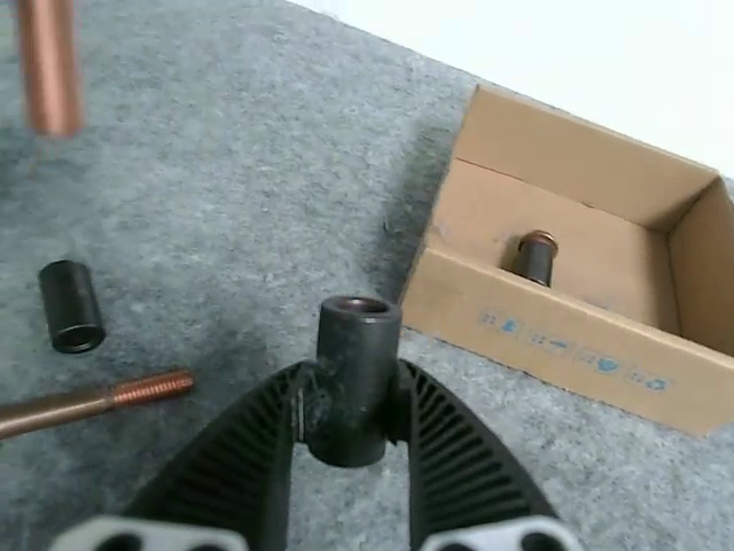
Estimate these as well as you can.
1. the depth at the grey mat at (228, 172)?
I'd estimate 0.278 meters.
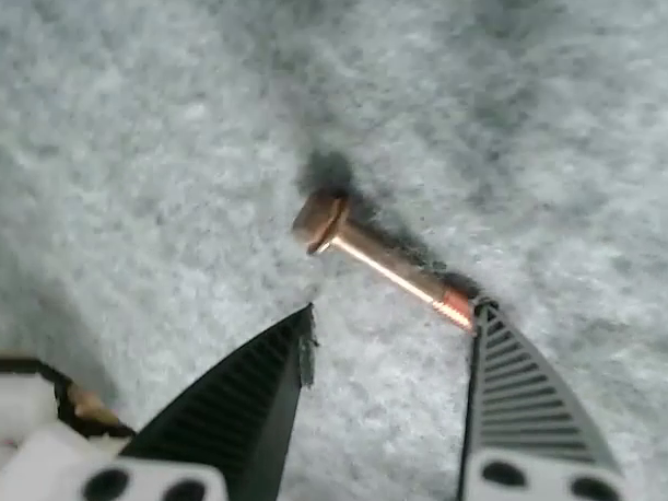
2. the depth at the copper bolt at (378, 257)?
I'd estimate 0.139 meters.
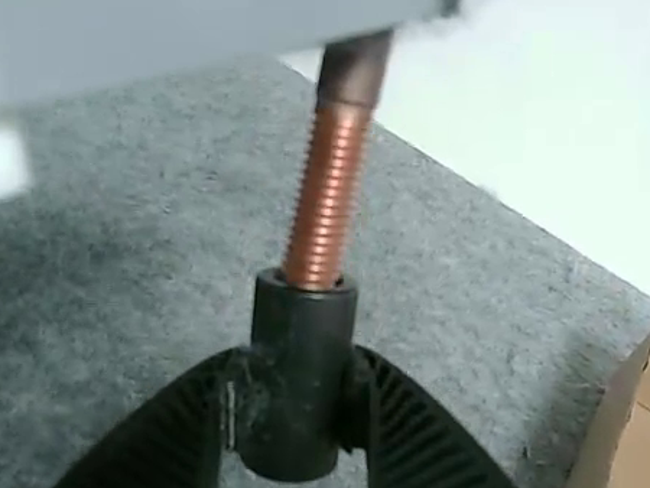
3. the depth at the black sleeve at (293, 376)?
I'd estimate 0.113 meters.
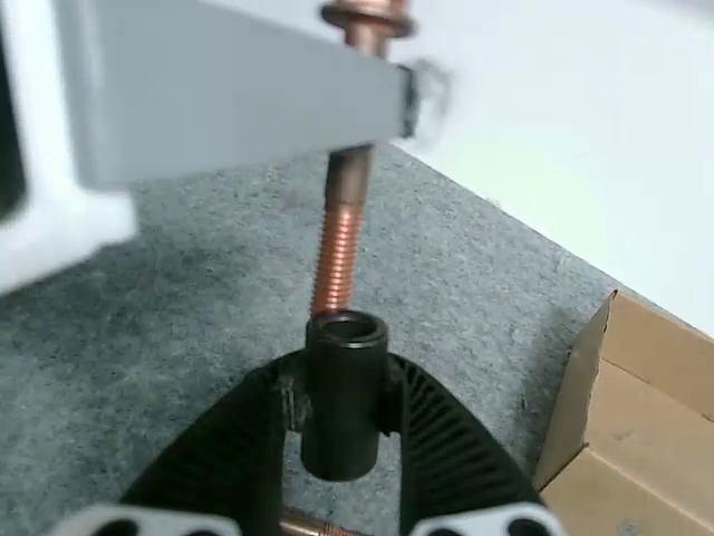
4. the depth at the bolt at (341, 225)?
I'd estimate 0.121 meters.
